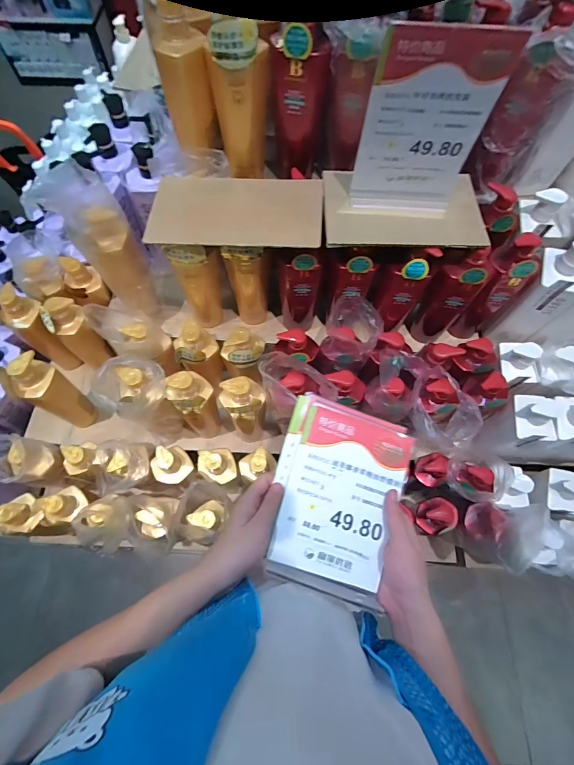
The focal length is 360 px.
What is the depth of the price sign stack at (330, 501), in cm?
47.1
